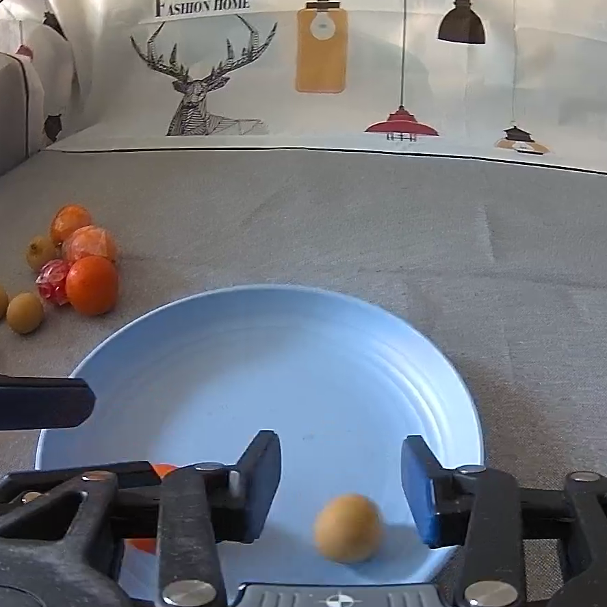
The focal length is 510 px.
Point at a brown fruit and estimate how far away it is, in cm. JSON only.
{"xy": [347, 531], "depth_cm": 17.7}
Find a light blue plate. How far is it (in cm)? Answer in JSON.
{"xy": [321, 367], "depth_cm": 26.8}
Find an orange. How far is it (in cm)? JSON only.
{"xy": [93, 278], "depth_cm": 29.7}
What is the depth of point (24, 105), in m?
0.450
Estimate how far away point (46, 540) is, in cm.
6.3
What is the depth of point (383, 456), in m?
0.229
